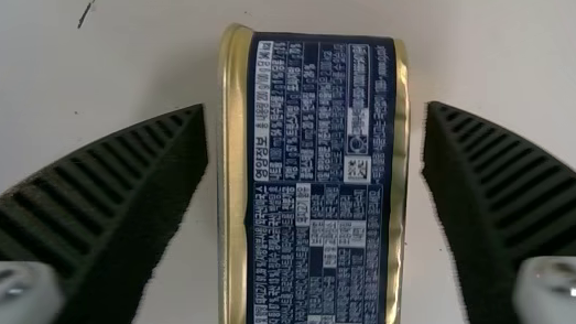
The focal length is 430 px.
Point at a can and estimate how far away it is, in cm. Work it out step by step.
Location: (318, 207)
Edges: (220, 190), (405, 192)
Apparent size = sqrt((405 - 220)^2 + (192 - 190)^2) = 185 px
Real size: about 5.2 cm
Depth = focal length * real size / apparent size = 430 * 5.2 / 185 = 12.1 cm
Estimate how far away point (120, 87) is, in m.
0.17
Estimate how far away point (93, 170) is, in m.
0.10
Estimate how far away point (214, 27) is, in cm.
16.9
